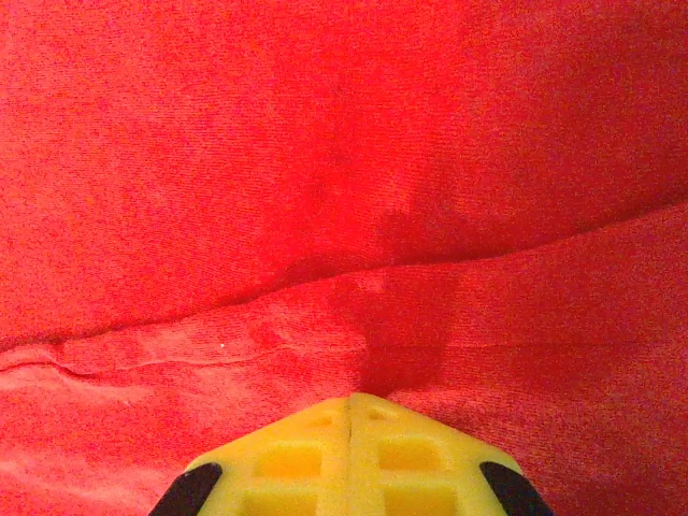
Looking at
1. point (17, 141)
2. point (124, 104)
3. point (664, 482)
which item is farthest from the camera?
point (17, 141)

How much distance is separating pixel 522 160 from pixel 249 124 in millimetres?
59

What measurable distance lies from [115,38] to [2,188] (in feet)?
0.243

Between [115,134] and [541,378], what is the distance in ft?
0.395

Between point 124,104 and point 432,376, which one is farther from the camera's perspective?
point 124,104

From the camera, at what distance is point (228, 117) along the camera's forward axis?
98mm

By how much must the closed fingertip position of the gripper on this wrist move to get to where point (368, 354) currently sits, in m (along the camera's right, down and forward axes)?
(0.004, -0.014, 0.001)

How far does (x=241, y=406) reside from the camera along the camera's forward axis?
11.2cm

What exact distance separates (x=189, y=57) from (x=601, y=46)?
8.5 centimetres

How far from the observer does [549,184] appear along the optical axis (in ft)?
0.241

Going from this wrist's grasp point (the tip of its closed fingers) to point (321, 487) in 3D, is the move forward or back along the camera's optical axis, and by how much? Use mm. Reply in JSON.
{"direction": "back", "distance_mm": 35}

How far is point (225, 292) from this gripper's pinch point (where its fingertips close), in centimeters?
4.5

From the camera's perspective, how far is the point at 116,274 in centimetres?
12.5

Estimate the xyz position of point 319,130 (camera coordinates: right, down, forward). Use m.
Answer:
(-0.005, -0.027, 0.089)

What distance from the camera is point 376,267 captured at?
0.296 ft

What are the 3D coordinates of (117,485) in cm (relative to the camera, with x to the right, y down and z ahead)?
(-7.6, 7.6, 13.9)

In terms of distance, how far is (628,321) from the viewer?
74 mm

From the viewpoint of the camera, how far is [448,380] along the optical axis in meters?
0.088

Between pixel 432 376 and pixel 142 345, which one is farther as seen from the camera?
pixel 142 345

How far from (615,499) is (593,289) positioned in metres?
0.042

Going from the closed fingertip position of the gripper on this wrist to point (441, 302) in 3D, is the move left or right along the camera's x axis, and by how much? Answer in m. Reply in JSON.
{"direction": "right", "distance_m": 0.018}

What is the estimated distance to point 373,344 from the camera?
9.3cm

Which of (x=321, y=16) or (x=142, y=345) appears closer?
(x=321, y=16)

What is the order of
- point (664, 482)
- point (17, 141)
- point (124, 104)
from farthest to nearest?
point (17, 141), point (124, 104), point (664, 482)

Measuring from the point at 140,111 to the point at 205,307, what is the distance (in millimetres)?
54

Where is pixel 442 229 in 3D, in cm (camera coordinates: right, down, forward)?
(1.9, -0.6, 8.3)

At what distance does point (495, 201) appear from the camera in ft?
0.255
